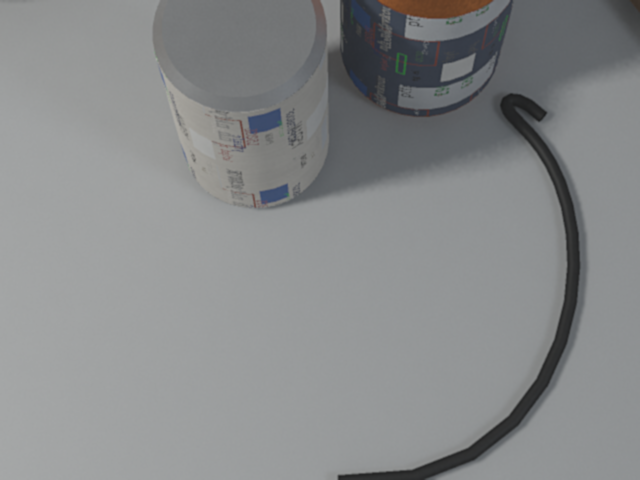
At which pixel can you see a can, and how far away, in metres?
[247, 93], 0.536 metres

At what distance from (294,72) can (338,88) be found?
5.17 inches

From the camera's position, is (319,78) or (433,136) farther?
(433,136)

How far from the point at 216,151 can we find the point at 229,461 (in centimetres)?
13.4

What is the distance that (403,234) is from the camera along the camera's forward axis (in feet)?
2.121

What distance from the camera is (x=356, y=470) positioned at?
24.25 inches

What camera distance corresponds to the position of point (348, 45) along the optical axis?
0.634 metres

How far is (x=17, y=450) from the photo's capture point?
62.0 cm

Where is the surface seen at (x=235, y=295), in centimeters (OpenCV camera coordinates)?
(-3.7, 2.4, 63.9)

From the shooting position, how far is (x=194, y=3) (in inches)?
21.52

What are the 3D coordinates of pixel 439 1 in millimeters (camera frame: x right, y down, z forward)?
(46, -92, 559)

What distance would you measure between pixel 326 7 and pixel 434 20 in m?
0.126

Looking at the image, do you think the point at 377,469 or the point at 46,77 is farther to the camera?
the point at 46,77

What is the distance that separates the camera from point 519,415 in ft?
2.021

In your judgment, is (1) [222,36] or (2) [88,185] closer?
(1) [222,36]

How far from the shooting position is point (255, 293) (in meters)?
0.639

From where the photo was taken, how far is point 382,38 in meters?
0.592

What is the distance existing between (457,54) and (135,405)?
7.98 inches
